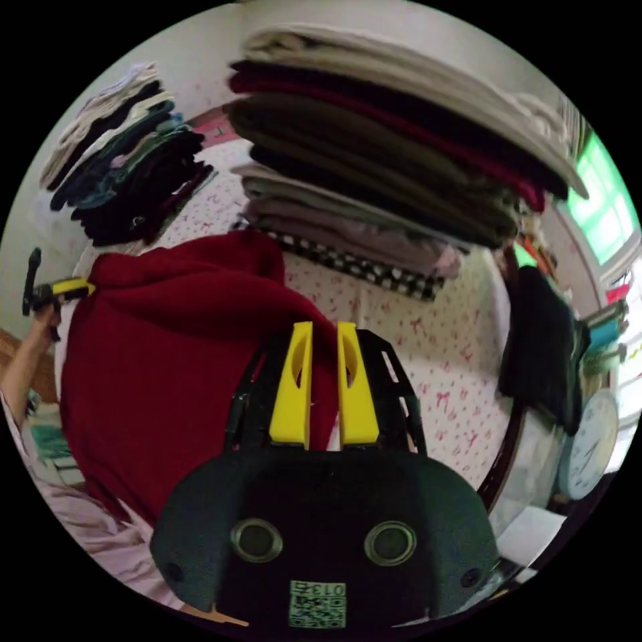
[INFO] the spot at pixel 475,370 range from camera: 24 cm.
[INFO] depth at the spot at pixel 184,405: 19 cm.
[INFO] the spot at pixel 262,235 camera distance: 25 cm.
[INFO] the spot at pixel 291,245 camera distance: 27 cm.
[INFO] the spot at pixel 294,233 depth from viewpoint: 25 cm.
